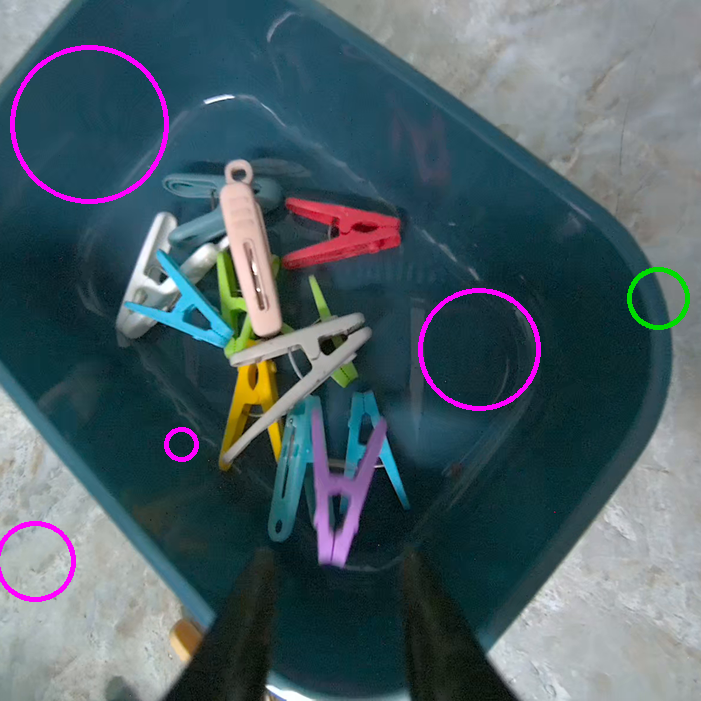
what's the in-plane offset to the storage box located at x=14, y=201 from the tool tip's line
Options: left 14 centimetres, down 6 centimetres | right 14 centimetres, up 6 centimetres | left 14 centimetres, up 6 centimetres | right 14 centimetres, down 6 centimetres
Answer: left 14 centimetres, up 6 centimetres
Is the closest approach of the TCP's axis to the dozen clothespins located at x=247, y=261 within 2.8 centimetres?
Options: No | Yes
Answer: No
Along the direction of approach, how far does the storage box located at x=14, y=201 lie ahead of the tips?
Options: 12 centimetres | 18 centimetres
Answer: 12 centimetres
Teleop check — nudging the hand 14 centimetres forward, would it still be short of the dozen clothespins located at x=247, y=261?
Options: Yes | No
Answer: No
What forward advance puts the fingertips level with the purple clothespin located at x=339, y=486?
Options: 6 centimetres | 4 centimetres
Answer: 6 centimetres
